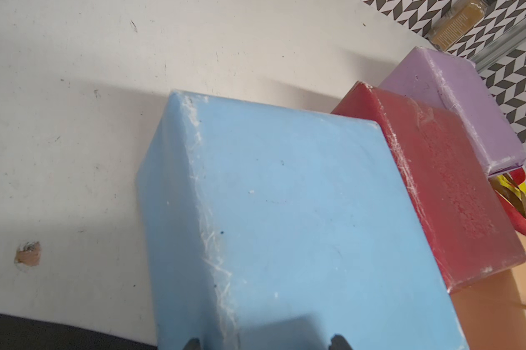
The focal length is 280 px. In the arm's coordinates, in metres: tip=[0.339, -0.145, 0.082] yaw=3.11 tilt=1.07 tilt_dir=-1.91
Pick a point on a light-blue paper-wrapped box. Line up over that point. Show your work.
Light-blue paper-wrapped box: pixel (289, 247)
Spot straight below the gripper: (242, 337)
Gap right in the image: about 0.019 m
Gap up in the image: about 0.030 m
Image right, in the arm's axes = (cos(yaw), sin(yaw)) = (cos(3.11), sin(3.11)) = (-1.000, 0.032)
Image up, in the arm's axes = (-sin(yaw), cos(yaw)) = (-0.032, -1.000)
Move = gap right * image right + gap up * image up = 0.019 * (-1.000, 0.032) + 0.030 * (-0.032, -1.000) = (-0.020, -0.029) m
New position = tip + move = (0.339, -0.145) + (-0.020, -0.029) = (0.319, -0.174) m
Length of the move = sqrt((-0.020)^2 + (-0.029)^2) = 0.035 m
Lined up already (within 0.02 m)? 0.035 >= 0.02, so no
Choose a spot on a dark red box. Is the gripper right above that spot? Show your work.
Dark red box: pixel (472, 237)
Spot straight below the gripper: (242, 337)
Gap right in the image: about 0.178 m
Gap up in the image: about 0.060 m
Image right, in the arm's axes = (cos(yaw), sin(yaw)) = (cos(3.11), sin(3.11)) = (-1.000, 0.032)
Image up, in the arm's axes = (-sin(yaw), cos(yaw)) = (-0.032, -1.000)
Move = gap right * image right + gap up * image up = 0.178 * (-1.000, 0.032) + 0.060 * (-0.032, -1.000) = (-0.180, -0.054) m
New position = tip + move = (0.339, -0.145) + (-0.180, -0.054) = (0.159, -0.199) m
Length of the move = sqrt((-0.180)^2 + (-0.054)^2) = 0.188 m
Lined up (within 0.02 m)? 0.188 >= 0.02, so no
